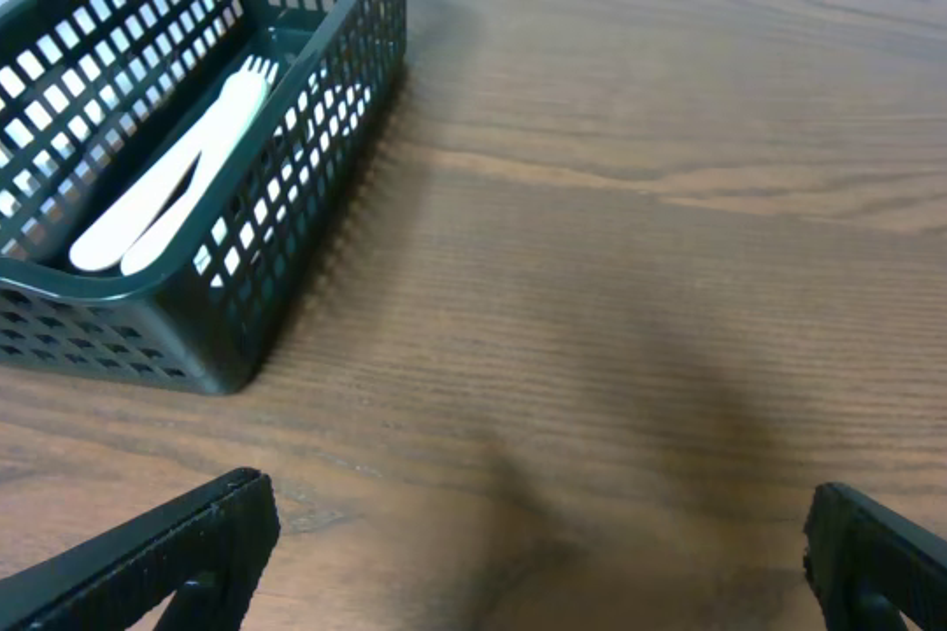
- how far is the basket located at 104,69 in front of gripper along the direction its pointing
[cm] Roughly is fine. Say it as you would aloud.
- twenty-two centimetres
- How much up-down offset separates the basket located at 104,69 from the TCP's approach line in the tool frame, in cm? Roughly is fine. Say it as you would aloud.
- seven centimetres up
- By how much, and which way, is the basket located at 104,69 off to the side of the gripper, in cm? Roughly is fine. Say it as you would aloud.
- twenty-one centimetres left
